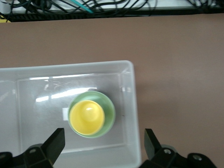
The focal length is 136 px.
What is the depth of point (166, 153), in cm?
10.1
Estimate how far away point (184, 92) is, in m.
0.418
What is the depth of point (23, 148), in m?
0.371
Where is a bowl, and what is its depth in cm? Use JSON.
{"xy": [109, 112], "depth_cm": 34.8}
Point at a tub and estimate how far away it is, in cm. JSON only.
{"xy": [132, 91], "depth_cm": 30.6}
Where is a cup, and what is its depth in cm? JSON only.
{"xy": [87, 117], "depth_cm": 34.3}
